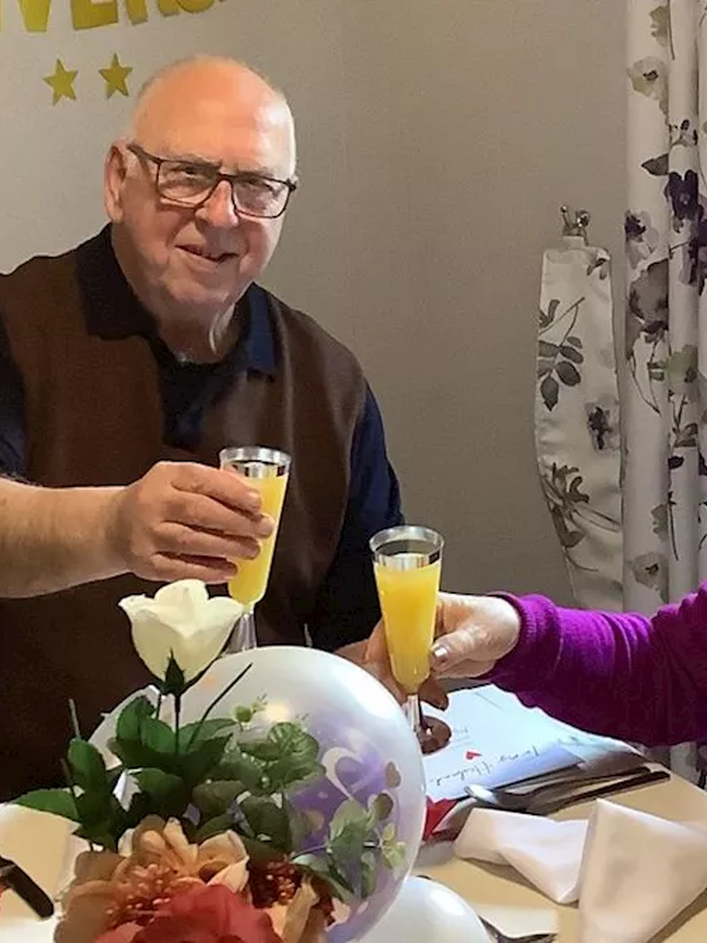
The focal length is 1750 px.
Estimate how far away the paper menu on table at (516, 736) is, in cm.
173.3
